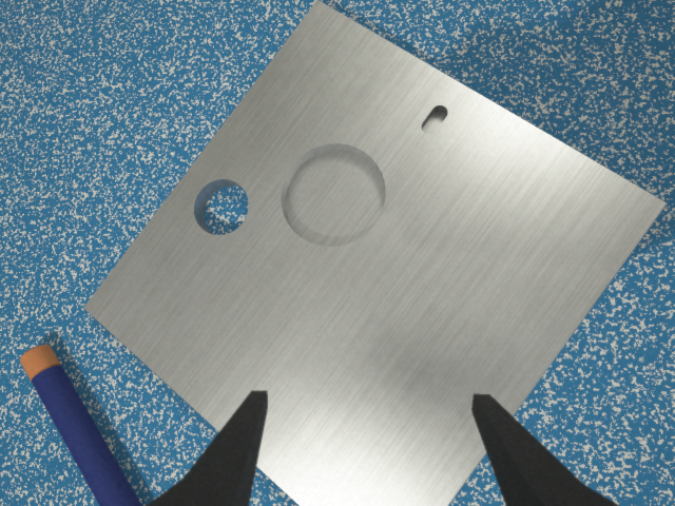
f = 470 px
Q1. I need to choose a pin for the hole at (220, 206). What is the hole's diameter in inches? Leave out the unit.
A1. 1.2

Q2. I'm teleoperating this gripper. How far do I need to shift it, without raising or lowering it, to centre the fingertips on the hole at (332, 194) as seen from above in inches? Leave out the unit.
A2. 3.5

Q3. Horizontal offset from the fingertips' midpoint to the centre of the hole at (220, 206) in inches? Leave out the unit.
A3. 4.6

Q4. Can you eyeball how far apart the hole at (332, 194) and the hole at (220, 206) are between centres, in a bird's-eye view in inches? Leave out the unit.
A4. 2.3

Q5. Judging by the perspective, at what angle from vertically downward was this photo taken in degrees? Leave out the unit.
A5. 14

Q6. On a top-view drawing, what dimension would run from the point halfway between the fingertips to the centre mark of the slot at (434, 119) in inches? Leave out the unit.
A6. 4.8

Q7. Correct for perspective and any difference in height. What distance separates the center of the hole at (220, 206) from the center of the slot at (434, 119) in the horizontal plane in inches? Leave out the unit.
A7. 4.5

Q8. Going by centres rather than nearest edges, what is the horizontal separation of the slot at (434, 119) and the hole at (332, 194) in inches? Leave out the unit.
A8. 2.4

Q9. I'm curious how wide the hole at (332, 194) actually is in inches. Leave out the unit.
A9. 2.1

